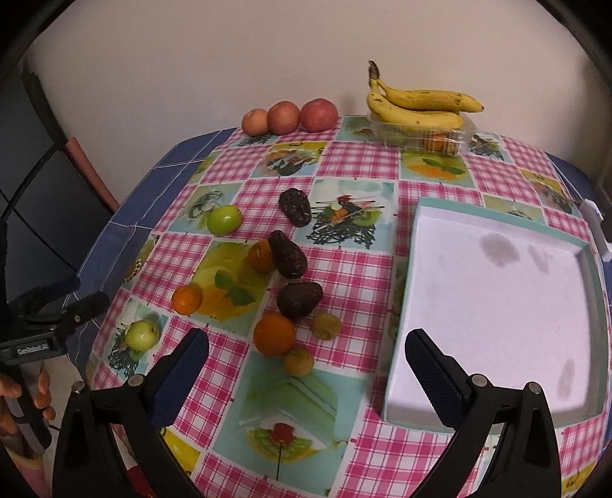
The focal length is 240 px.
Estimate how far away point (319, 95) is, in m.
0.433
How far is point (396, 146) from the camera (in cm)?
33.5
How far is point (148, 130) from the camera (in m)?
0.626
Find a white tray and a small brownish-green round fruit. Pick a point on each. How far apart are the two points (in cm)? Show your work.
White tray: at (504, 291), depth ≈ 17.7 cm
Small brownish-green round fruit: at (326, 325), depth ≈ 19.4 cm
Difference in the image plane ≈ 19.1 cm
Depth difference = 19.4 - 17.7 = 1.7 cm
Straight-line distance = √(difference in the image plane² + depth difference²) = √(19.1² + 1.7²) = 19.2 cm
